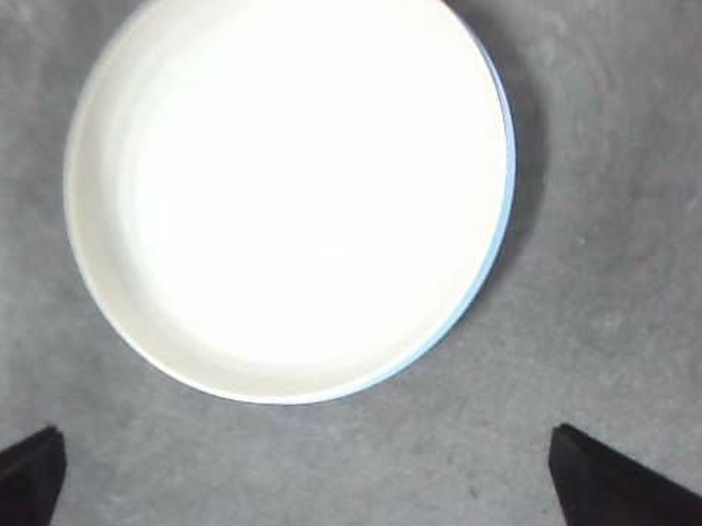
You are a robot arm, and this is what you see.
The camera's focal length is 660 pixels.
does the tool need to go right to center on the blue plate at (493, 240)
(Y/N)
Y

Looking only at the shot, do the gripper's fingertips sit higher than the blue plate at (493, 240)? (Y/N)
N

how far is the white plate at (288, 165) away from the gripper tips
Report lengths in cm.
around 21.4 cm

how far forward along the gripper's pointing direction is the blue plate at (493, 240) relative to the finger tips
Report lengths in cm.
around 14.7 cm

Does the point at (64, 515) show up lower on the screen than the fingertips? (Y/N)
Y

